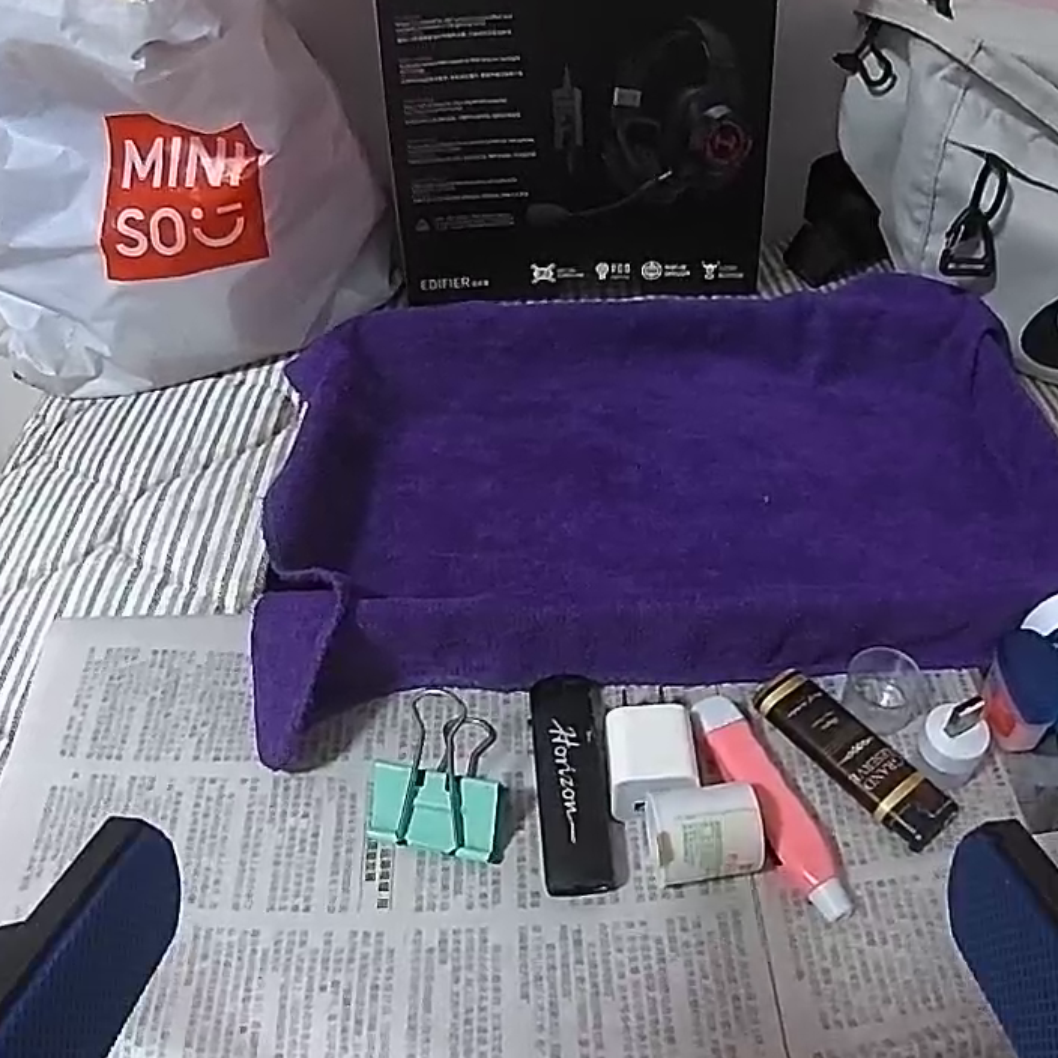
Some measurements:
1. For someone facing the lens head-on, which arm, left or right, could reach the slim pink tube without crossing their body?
Left.
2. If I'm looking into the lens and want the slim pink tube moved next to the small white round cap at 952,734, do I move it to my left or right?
Left.
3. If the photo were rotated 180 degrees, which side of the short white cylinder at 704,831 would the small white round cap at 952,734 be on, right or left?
Left.
